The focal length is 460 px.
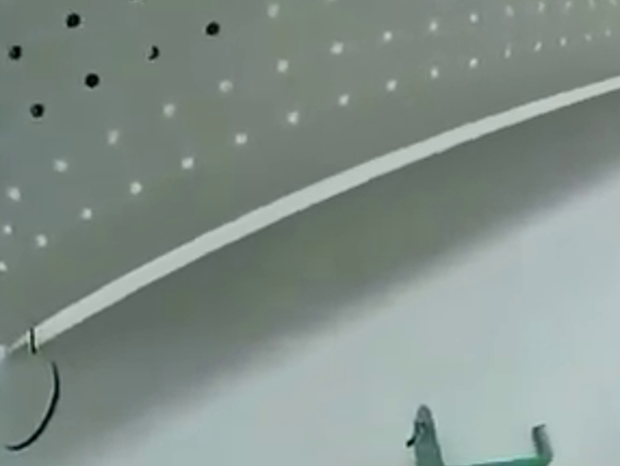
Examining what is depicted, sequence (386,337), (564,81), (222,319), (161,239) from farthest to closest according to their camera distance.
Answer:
1. (564,81)
2. (161,239)
3. (222,319)
4. (386,337)

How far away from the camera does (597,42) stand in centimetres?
25.2

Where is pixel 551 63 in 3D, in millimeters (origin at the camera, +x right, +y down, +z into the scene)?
(147, -113, 250)

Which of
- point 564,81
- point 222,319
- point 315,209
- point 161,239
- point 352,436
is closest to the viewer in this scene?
point 352,436

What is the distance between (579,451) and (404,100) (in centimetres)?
18.3

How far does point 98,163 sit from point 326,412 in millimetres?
137

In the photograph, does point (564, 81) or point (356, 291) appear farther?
point (564, 81)

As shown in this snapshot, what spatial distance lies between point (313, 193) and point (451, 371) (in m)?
0.121

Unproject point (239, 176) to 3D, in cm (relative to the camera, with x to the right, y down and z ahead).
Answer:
(-3.4, -2.6, 21.6)

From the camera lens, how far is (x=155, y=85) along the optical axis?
17.5 centimetres

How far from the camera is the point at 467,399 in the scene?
14.2cm

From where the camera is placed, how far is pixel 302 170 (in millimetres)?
228

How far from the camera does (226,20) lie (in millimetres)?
171

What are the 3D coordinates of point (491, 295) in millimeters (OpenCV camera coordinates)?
(72, 25, 171)

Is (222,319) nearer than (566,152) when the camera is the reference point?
Yes

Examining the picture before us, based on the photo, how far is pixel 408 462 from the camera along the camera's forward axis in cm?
13.1

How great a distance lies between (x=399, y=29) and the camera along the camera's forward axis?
0.663 ft

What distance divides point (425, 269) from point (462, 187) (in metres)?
0.060

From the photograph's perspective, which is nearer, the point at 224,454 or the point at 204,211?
the point at 224,454

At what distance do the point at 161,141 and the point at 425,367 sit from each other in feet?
0.463

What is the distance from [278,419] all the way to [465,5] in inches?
8.19

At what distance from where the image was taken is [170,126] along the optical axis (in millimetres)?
187

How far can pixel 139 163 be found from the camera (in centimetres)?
19.1
